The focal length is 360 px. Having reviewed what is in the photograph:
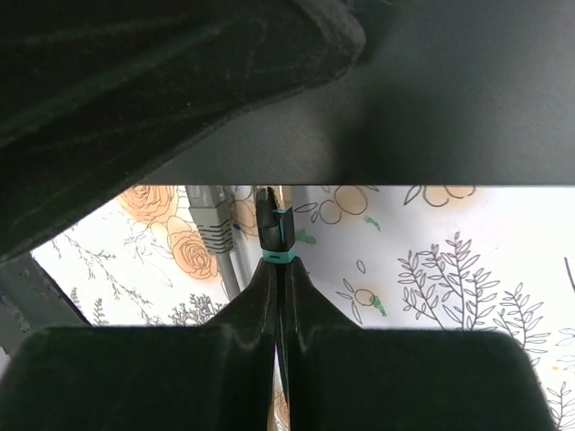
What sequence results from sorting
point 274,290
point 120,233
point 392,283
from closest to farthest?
1. point 274,290
2. point 392,283
3. point 120,233

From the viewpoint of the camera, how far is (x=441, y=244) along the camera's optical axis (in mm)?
125

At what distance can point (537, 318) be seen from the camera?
0.405ft

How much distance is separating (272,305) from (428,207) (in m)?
0.065

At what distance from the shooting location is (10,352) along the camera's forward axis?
0.963 feet

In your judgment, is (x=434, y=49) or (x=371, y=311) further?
(x=371, y=311)

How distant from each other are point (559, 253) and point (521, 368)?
0.104 metres

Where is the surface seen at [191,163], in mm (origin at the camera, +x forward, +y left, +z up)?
(119, 32, 17)

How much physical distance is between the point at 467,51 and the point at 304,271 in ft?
0.258

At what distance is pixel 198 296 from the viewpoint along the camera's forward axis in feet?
0.596

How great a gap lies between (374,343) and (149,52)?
0.142 feet

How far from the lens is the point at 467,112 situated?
3.45 inches

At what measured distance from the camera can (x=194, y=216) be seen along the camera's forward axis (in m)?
0.138

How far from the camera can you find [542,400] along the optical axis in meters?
0.030

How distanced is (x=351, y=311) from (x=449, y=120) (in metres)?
0.090

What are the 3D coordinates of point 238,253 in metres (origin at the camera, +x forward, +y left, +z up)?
(0.160, 0.022, -0.017)

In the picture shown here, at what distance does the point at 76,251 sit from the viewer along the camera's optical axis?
20.4cm

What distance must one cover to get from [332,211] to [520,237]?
63 millimetres

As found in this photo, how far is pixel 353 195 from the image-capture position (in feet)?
0.426

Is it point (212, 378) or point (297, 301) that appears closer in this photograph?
point (212, 378)

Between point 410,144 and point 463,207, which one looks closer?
point 410,144

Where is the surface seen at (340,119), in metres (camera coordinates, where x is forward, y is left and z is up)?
(0.095, -0.014, 0.026)

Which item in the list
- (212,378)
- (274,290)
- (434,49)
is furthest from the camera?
(274,290)
